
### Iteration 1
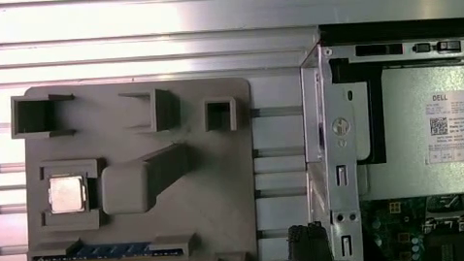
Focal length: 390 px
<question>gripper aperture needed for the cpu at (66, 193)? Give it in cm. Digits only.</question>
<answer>3.4</answer>

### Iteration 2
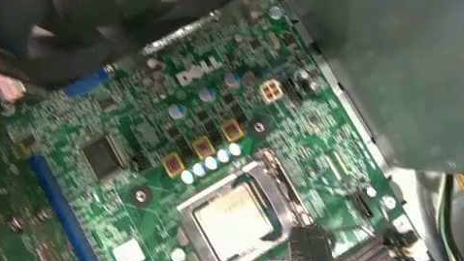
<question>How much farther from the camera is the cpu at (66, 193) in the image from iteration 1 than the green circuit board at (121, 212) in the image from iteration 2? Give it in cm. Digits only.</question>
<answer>14.7</answer>
